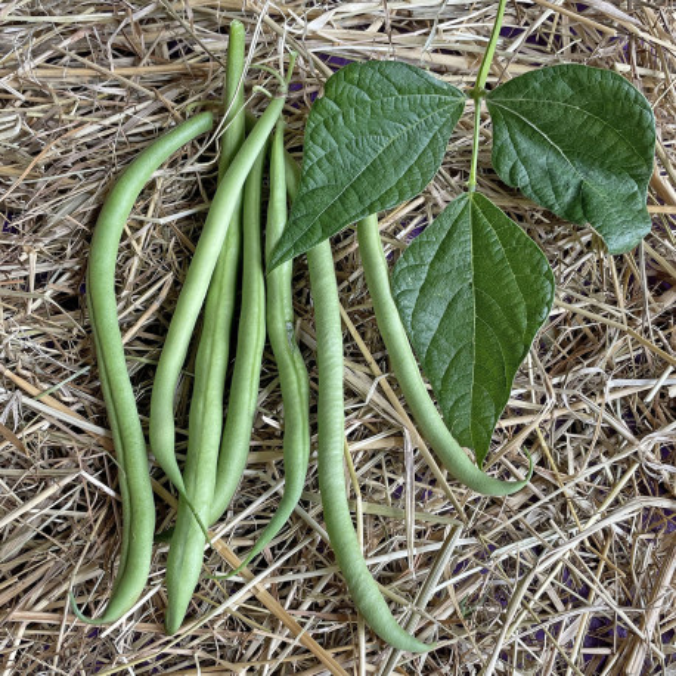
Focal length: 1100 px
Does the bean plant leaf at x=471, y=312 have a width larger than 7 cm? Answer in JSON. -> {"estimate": false}
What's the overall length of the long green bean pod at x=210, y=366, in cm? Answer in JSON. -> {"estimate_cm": 18.4}
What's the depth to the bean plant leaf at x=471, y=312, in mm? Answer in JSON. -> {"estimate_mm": 307}
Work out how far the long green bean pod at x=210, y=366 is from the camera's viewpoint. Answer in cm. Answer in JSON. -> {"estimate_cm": 33.3}
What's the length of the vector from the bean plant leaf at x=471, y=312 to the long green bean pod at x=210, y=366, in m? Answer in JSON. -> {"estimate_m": 0.082}
